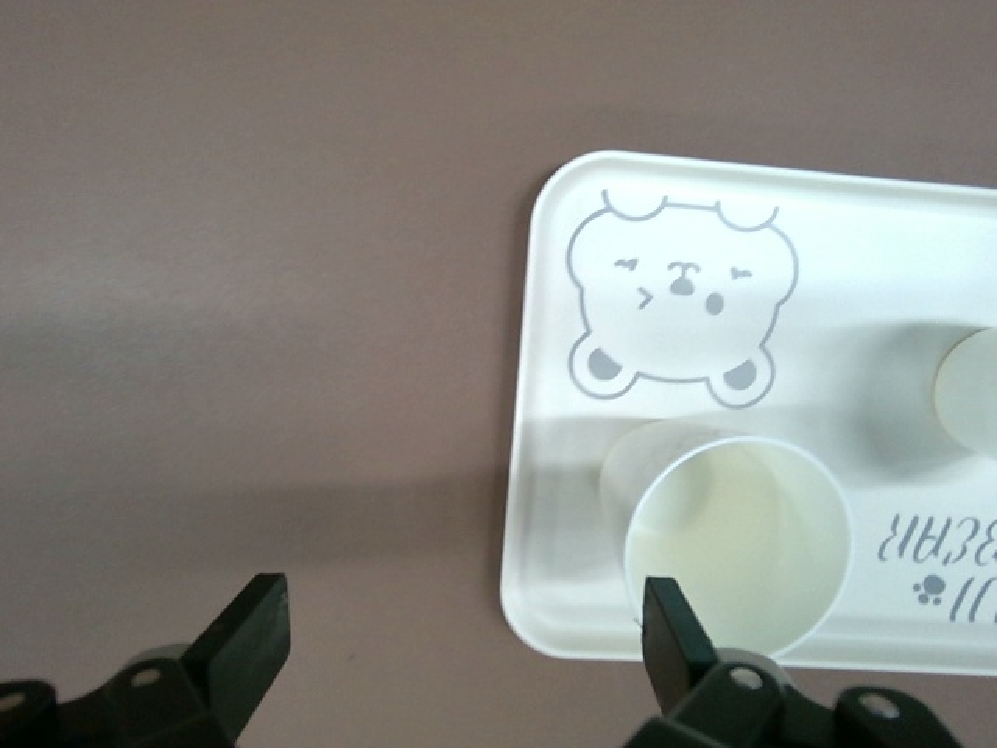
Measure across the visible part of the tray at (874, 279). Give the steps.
Real size ≈ 19.6 cm
Edge pixels: (515, 402), (935, 418)
Size in the image = √((935 − 515)² + (418 − 402)²) = 420 px
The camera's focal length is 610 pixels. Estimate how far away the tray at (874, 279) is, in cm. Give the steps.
Distance = focal length × real size / size in the image = 610 × 19.6 / 420 = 28.5 cm
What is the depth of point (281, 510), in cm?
26.9
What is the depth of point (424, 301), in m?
0.262
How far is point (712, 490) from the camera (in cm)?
27.5
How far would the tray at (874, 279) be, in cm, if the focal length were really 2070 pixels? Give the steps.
Distance = focal length × real size / size in the image = 2070 × 19.6 / 420 = 96.6 cm
